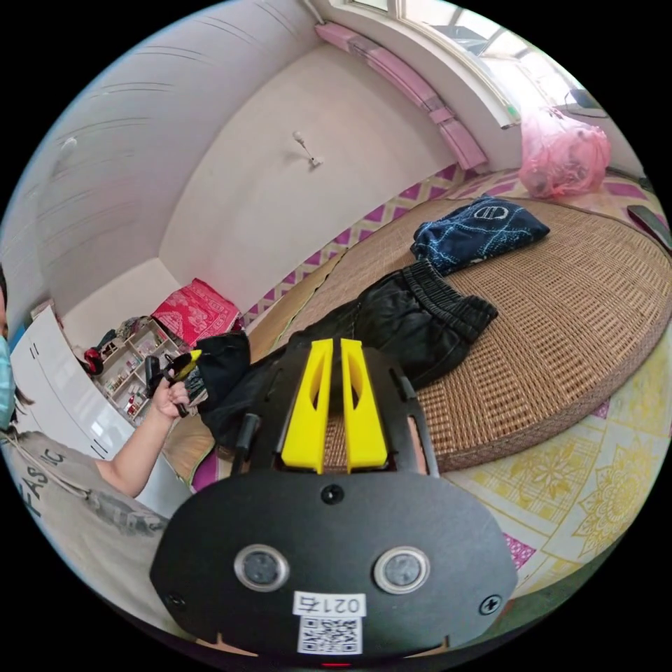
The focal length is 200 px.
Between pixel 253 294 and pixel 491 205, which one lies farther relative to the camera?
pixel 253 294

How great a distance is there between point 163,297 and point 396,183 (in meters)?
3.98

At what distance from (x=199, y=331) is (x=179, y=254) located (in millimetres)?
1535

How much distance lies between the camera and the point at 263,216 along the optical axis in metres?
2.10

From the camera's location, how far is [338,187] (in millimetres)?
1753

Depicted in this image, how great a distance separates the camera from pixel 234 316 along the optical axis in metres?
3.06

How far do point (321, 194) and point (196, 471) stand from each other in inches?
97.29

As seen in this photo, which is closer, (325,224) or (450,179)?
(450,179)

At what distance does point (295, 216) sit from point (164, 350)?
2.76 m

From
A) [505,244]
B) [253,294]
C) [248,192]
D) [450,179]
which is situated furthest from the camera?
[253,294]

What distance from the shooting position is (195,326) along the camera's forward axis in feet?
8.46

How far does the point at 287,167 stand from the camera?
65.99 inches

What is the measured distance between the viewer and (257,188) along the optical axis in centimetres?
186.6

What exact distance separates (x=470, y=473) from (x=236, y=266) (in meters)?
3.25

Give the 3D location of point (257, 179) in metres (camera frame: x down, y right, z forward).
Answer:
(-1.941, -0.969, 1.789)

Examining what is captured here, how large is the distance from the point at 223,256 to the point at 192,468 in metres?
3.00

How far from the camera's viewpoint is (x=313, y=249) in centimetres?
226.9

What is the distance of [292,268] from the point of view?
249.1cm

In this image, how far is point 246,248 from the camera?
7.941 feet

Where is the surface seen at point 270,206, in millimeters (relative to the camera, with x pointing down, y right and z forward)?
(-1638, -831, 2009)

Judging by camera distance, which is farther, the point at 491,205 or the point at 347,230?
the point at 347,230

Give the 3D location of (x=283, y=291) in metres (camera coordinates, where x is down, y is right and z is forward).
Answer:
(-0.718, -0.789, 2.736)

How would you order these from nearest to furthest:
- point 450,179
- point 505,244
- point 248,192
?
point 505,244 → point 450,179 → point 248,192
